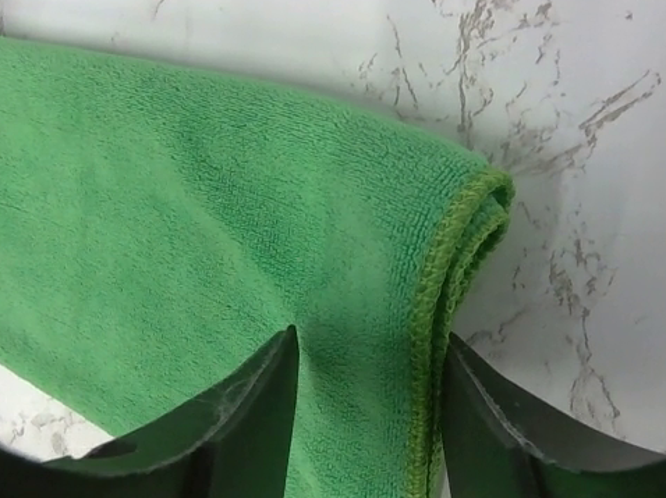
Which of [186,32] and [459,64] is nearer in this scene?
[459,64]

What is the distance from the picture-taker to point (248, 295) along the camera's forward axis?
0.16 metres

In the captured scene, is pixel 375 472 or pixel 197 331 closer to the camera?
pixel 375 472

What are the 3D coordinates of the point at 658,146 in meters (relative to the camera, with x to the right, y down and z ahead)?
(0.072, -0.023, 0.115)

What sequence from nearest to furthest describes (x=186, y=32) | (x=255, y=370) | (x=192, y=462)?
(x=192, y=462) → (x=255, y=370) → (x=186, y=32)

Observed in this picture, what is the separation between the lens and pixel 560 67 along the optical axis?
12.4 cm

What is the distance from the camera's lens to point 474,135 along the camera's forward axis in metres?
0.14

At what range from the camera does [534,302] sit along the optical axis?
0.442 ft

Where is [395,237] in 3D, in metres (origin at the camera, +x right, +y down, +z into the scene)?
(0.014, -0.003, 0.123)

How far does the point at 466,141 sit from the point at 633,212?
0.04 m

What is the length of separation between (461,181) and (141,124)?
0.10m

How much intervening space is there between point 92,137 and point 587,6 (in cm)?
15.4

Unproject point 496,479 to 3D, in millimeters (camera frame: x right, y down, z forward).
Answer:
(23, 33, 75)

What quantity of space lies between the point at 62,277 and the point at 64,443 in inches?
3.98

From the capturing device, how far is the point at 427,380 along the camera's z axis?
0.13 meters

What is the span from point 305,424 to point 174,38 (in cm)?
13.3

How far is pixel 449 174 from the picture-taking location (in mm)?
117

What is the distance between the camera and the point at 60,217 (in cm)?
21.1

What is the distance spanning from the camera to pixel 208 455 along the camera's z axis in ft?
0.24

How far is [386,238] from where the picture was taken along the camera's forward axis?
125 millimetres

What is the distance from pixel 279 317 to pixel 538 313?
7.0cm

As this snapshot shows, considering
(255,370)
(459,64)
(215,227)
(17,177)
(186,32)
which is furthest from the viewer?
(17,177)
